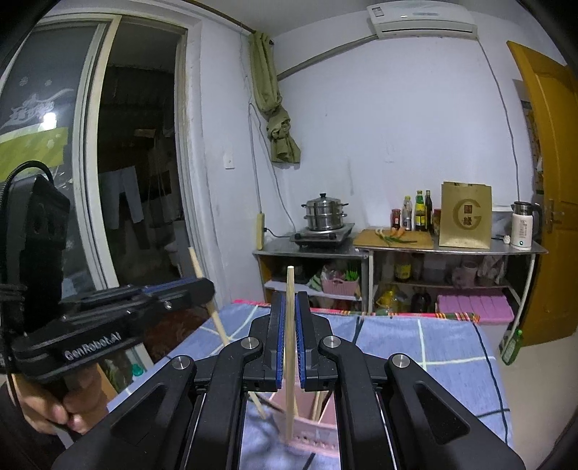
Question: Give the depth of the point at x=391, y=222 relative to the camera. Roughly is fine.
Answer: 142 centimetres.

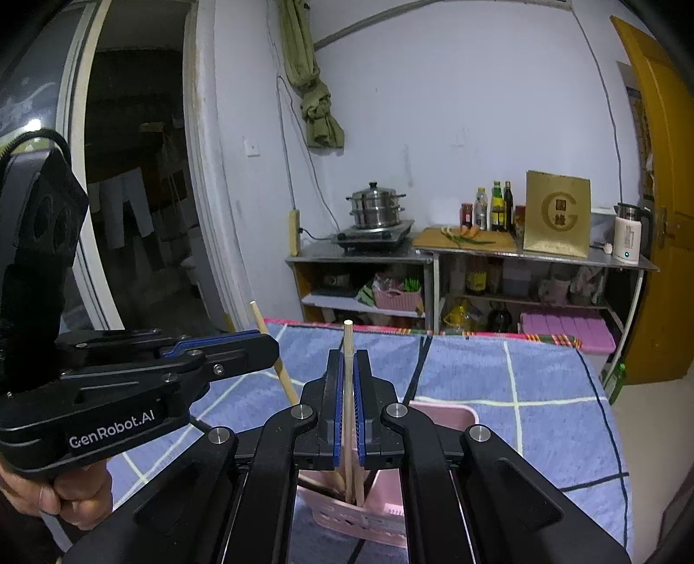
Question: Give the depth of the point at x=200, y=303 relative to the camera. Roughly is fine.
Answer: 266 centimetres.

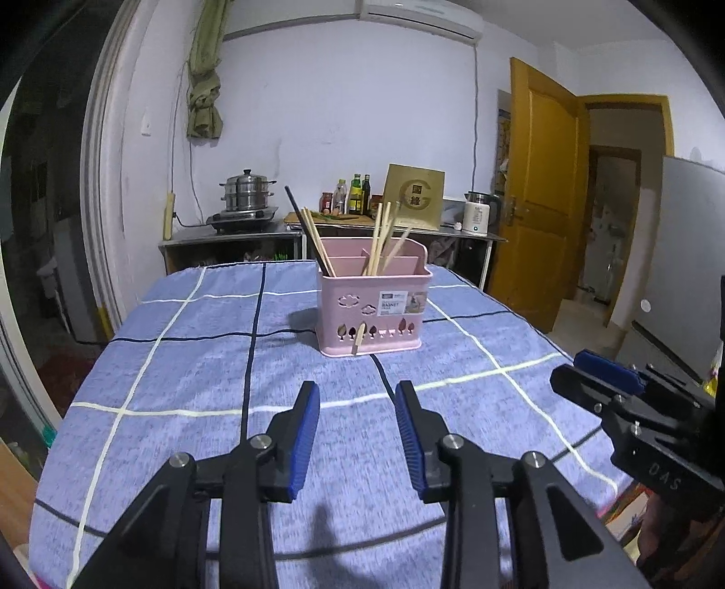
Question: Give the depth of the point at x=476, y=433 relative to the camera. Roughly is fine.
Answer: 25 centimetres.

